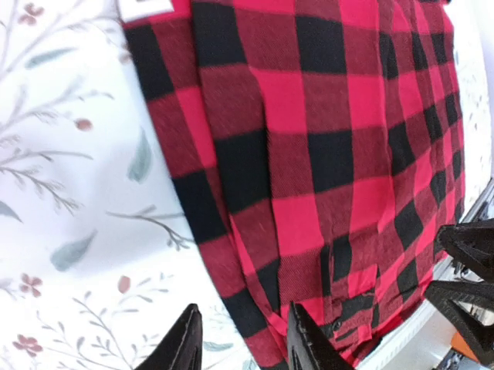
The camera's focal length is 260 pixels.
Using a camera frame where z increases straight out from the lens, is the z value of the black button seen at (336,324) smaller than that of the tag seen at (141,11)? no
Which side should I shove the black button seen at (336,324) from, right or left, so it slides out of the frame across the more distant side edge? right
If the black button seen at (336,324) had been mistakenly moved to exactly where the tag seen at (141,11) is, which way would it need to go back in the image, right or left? right
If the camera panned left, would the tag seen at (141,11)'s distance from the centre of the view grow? no
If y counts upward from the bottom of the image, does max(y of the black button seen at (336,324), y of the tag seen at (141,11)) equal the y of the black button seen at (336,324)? no
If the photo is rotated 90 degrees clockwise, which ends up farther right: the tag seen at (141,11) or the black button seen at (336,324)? the tag
